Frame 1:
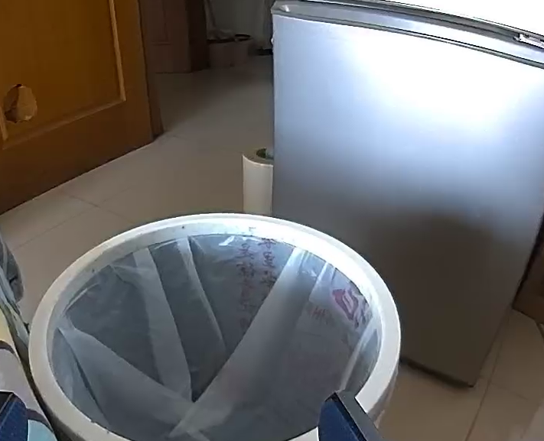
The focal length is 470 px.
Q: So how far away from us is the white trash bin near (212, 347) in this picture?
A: 43.9 centimeters
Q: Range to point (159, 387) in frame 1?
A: 41.2 centimeters
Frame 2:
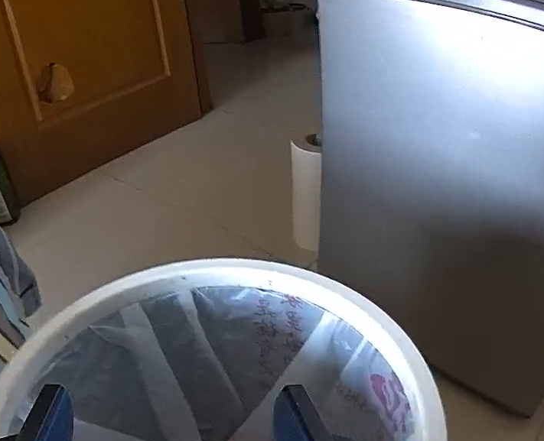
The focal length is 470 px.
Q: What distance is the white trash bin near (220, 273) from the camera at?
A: 30.1 centimeters
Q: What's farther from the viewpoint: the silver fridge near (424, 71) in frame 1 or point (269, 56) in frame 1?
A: point (269, 56) in frame 1
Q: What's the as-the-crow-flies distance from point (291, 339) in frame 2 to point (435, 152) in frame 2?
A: 38.6 centimeters
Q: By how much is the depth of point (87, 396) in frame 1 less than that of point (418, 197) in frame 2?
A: 33.3 centimeters
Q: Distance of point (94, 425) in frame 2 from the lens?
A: 27.8 centimeters
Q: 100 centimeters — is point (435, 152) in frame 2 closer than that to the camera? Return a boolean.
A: true
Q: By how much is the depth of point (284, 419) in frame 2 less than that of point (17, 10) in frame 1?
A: 105.6 centimeters
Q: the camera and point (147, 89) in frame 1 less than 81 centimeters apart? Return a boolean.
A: false
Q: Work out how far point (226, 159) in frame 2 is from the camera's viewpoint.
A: 146.1 centimeters
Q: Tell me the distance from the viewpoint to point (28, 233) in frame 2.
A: 116.8 centimeters
